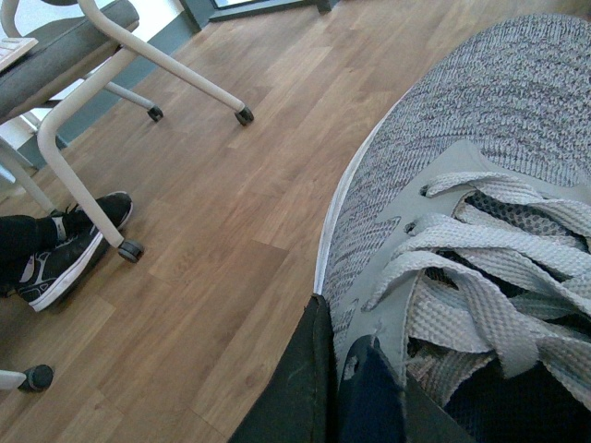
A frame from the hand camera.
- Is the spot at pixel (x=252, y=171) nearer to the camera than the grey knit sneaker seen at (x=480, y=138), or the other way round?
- The grey knit sneaker seen at (x=480, y=138).
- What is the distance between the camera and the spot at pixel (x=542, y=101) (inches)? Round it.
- 4 inches.
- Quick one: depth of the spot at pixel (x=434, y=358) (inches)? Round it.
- 3 inches.
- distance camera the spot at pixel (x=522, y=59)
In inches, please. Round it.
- 5 inches.
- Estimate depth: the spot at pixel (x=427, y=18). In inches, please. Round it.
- 46 inches.
